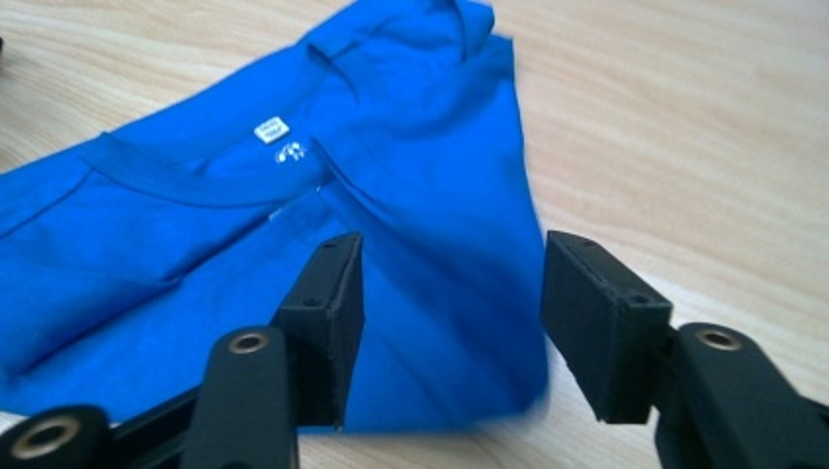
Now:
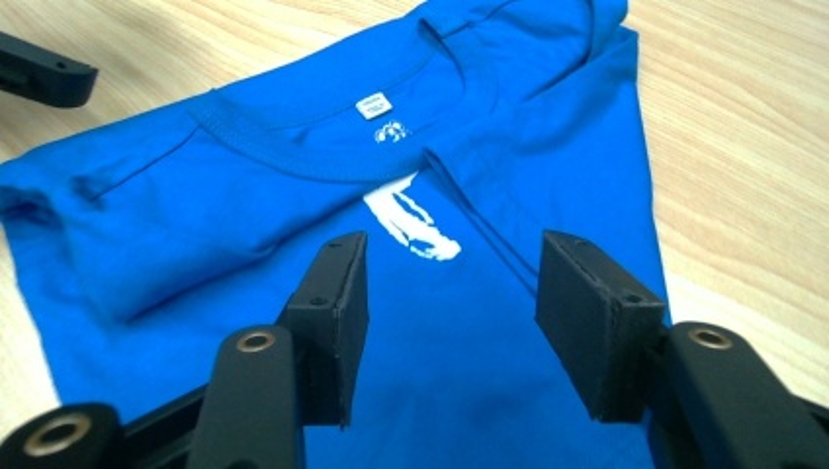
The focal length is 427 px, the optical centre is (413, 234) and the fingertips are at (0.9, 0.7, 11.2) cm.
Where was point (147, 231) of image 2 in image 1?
[40, 276]
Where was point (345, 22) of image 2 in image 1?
[237, 54]
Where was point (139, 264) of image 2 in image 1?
[33, 309]
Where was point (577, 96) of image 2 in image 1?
[455, 94]
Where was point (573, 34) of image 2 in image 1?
[450, 43]
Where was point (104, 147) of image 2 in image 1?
out of view
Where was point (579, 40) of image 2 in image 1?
[455, 48]
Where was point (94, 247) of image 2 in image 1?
out of view
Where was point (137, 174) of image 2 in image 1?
[27, 223]
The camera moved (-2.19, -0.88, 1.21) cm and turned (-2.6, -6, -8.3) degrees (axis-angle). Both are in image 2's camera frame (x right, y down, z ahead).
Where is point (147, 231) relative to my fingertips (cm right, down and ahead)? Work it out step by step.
Same point in image 1: (40, 276)
Lens distortion: small
With the camera's turn undone = (40, 276) rotated by (2.6, 6, 8.3) degrees = (112, 207)
Disparity in x = 112 - 147 = -35 px
Pixels from centre = 112 - 413 = -301 px
Depth = (focal length × move right - pixels from centre × move ahead) / disparity = (427 × (-2.19) - (-301) × 1.21) / (-35) = (-935.13 - (-364.21)) / (-35) = -570.92 / (-35) = 16.3 cm
Right of the camera = (x - centre x) × depth / focal length = (147 - 413) × 16.3 / 427 = -10.2 cm
Down from the camera = (y - centre y) × depth / focal length = (231 - 234) × 16.3 / 427 = -0.1 cm
Offset = (right, down, depth) - fingertips = (-10.2, -0.1, 16.3) - (0.9, 0.7, 11.2) = (-11.1, -0.8, 5.1) cm
Between the fingers? no
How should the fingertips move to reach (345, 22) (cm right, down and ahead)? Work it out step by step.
Same point in image 1: (237, 54)
Lens distortion: small
With the camera's turn undone = (237, 54) rotated by (2.6, 6, 8.3) degrees = (312, 17)
Disparity in x = 312 - 345 = -33 px
Pixels from centre = 312 - 413 = -101 px
Depth = (focal length × move right - pixels from centre × move ahead) / disparity = (427 × (-2.19) - (-101) × 1.21) / (-33) = (-935.13 - (-122.21)) / (-33) = -812.92 / (-33) = 24.6 cm
Right of the camera = (x - centre x) × depth / focal length = (345 - 413) × 24.6 / 427 = -3.9 cm
Down from the camera = (y - centre y) × depth / focal length = (22 - 234) × 24.6 / 427 = -12.2 cm
Offset = (right, down, depth) - fingertips = (-3.9, -12.2, 24.6) - (0.9, 0.7, 11.2) = (-4.8, -12.9, 13.4) cm
Between the fingers? no
